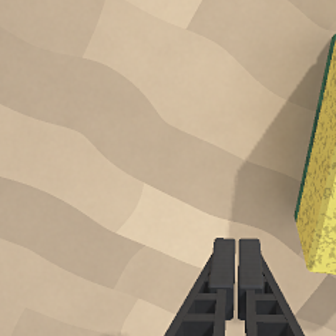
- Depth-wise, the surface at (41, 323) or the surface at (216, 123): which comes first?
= surface at (216, 123)
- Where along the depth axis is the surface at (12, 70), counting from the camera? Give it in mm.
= 167
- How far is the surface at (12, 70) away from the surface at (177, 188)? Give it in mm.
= 87
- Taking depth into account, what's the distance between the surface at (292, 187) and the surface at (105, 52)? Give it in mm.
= 102
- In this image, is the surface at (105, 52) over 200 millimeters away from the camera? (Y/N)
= N
